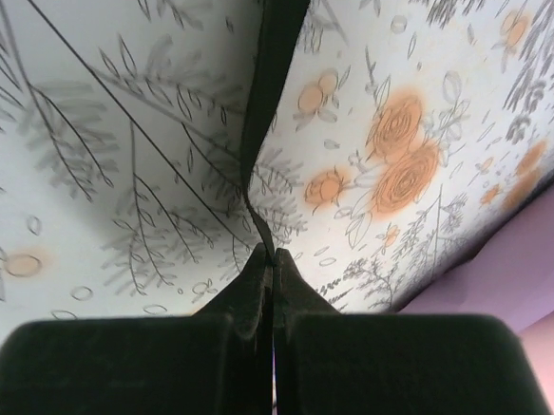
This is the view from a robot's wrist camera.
Out of the spot at [544, 122] and the spot at [499, 216], closest to the camera is the spot at [544, 122].
The z-distance from the camera to the spot at [122, 205] is 10.6 cm.
Of the pair the spot at [101, 58] and the spot at [389, 273], the one farther out is the spot at [389, 273].
The spot at [166, 282] sits 13.8 cm from the camera.
The spot at [213, 243] appears at a camera distance of 13.9 cm.
